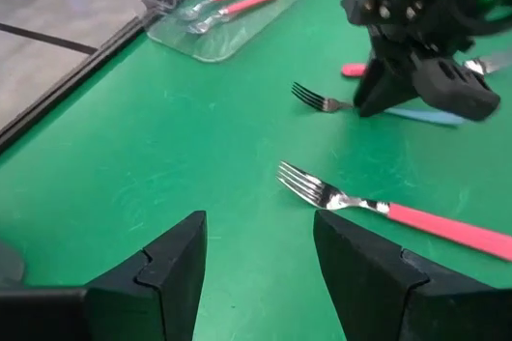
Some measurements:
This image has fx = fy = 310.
Along the approach direction, how far is the pink-handled fork at (320, 194) past the fingertips? Reply in plain English. -> Along the tool axis, the pink-handled fork at (320, 194) sits beyond the tool tip by 0.156 m.
Along the approach direction, how far is the pink handle at (496, 243) past the fingertips? Reply in plain English. -> Along the tool axis, the pink handle at (496, 243) sits beyond the tool tip by 0.102 m.
Vertically, in the tool's frame, how far is it from the tool tip's line to the pink handle at (496, 243)? Reply in plain English. -> The gripper's vertical error to the pink handle at (496, 243), expressed in its own frame, is 0.075 m down.
By how much, and which way, is the pink-handled fork at (320, 194) off to the side of the gripper? Reply in plain English. -> Centering the tool tip on the pink-handled fork at (320, 194) calls for a sideways translation of 0.067 m right.
What left-right shift would put the TCP in line with the pink handle at (496, 243)? Reply in plain English. -> The side offset from the fingertips to the pink handle at (496, 243) works out to 0.186 m right.
